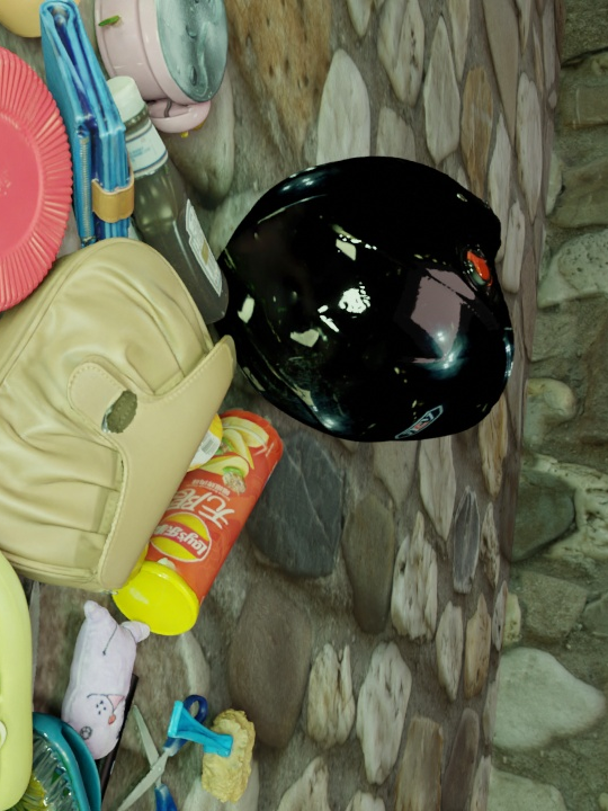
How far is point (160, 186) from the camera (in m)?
0.759
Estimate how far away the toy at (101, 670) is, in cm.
74.1
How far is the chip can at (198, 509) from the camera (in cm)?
84.8
